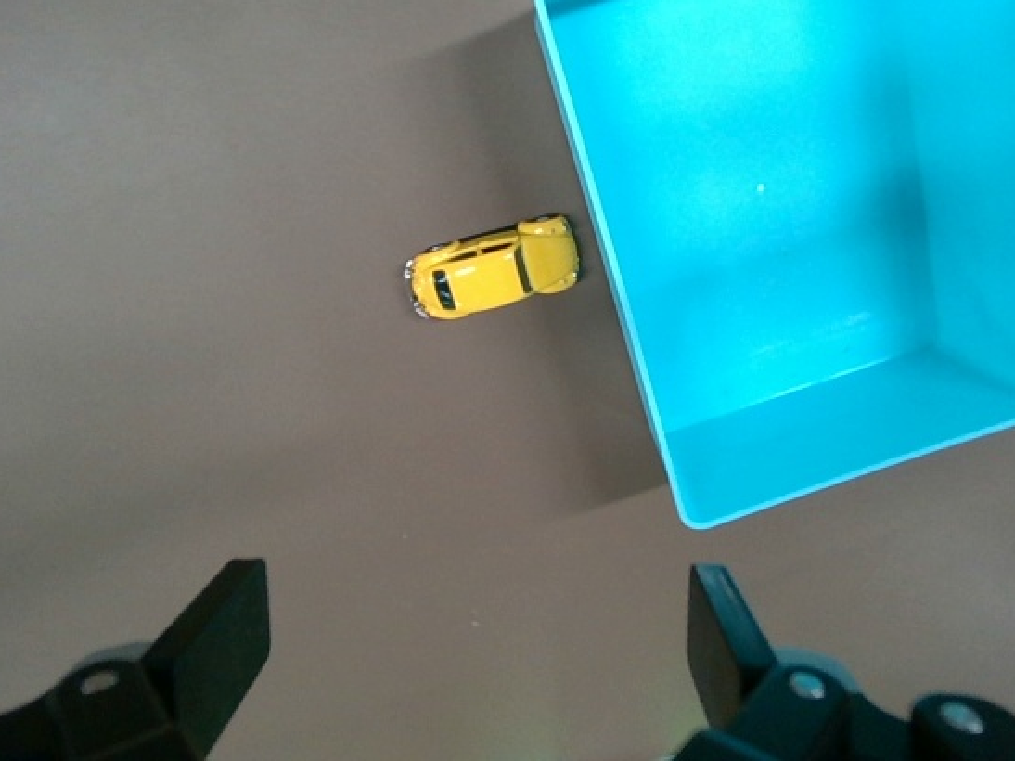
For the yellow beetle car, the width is five centimetres.
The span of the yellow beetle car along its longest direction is eleven centimetres.
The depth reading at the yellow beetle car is forty-four centimetres.
